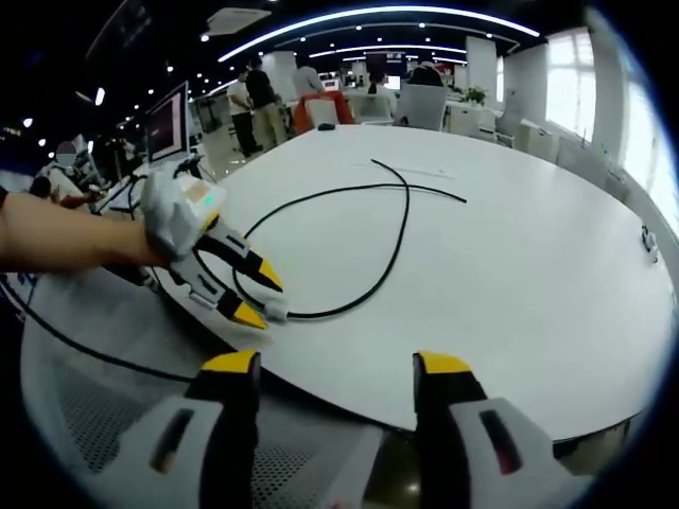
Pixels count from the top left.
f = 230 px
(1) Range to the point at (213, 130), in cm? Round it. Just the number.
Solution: 448
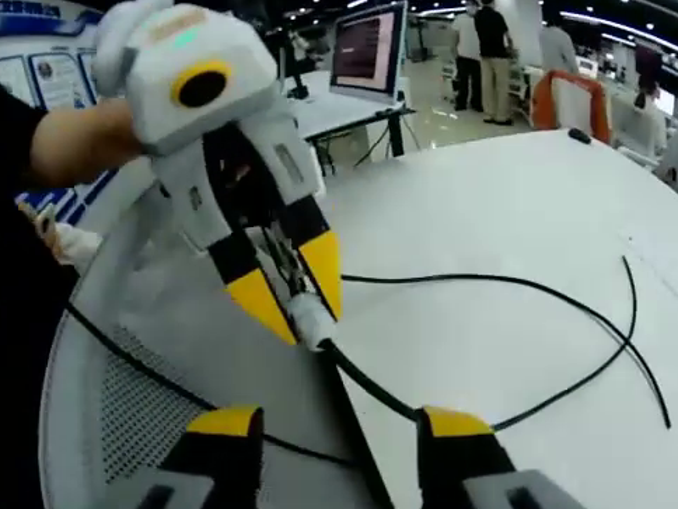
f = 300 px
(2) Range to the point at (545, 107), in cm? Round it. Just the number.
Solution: 170
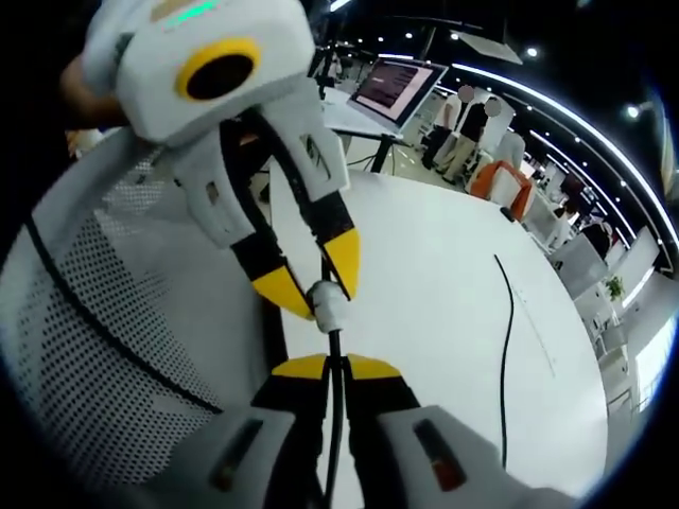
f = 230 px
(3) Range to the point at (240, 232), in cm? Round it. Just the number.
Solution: 10
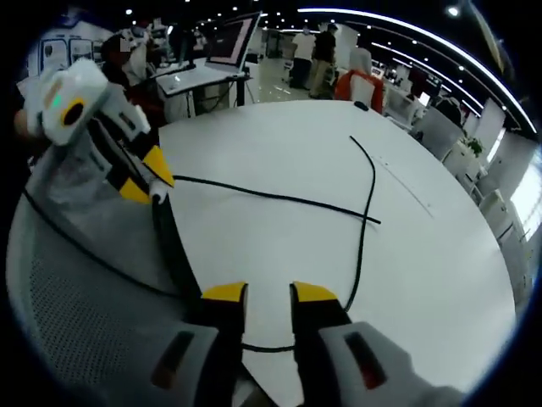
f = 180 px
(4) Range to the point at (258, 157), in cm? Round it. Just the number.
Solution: 42
